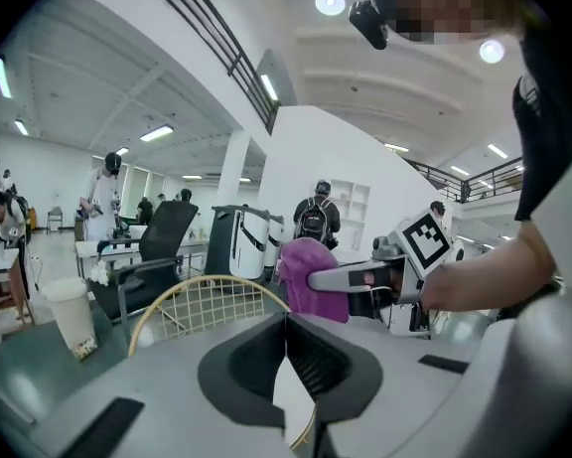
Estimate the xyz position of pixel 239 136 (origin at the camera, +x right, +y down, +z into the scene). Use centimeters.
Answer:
(-75.1, -153.4, 222.2)

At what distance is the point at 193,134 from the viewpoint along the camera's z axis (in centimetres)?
273.8

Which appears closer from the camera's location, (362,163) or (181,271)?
(181,271)

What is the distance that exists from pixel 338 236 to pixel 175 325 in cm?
248.4

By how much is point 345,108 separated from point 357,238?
209.18 inches

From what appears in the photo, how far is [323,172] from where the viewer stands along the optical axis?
2.65 m

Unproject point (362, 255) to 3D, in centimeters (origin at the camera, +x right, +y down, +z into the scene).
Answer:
(128.3, 43.7, 232.2)

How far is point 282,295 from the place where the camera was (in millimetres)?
1950

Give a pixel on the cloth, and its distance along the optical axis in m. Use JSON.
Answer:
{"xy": [303, 270], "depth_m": 0.209}

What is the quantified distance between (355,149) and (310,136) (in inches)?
36.00

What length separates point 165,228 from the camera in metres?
0.86

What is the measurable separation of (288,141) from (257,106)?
3.188ft

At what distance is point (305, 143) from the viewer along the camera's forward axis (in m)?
2.79

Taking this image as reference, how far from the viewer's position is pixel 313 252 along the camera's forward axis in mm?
213

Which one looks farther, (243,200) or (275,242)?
(243,200)

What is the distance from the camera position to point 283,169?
2.86m

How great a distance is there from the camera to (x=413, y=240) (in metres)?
0.14

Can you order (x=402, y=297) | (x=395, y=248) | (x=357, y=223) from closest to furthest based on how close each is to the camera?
(x=402, y=297)
(x=395, y=248)
(x=357, y=223)
